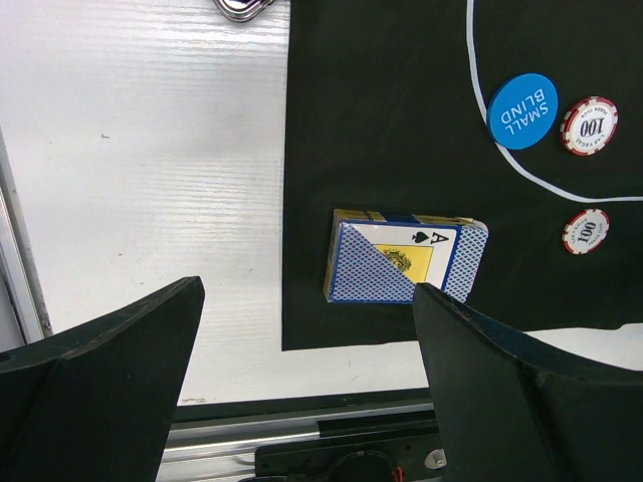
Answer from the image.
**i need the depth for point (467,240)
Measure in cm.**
28.6 cm

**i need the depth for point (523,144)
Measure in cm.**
27.9 cm

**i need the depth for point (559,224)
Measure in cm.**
31.8 cm

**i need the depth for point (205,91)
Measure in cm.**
23.6 cm

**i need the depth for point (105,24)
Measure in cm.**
21.4 cm

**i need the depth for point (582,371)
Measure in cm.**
6.9 cm

